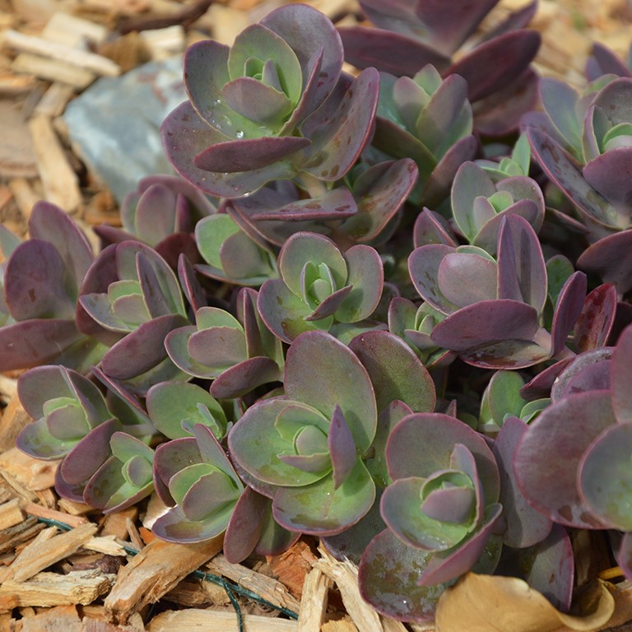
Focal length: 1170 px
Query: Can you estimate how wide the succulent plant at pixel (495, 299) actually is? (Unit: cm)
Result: Approx. 7.1 centimeters
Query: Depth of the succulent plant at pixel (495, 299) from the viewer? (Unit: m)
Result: Approx. 0.470 meters
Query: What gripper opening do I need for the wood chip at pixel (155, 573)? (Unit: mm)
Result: Approx. 22 millimeters
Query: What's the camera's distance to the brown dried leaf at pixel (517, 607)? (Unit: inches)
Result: Approx. 17.3 inches
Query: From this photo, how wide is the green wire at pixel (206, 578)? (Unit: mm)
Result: Approx. 4 millimeters
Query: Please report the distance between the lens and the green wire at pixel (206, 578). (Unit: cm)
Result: Approx. 53.0 centimeters
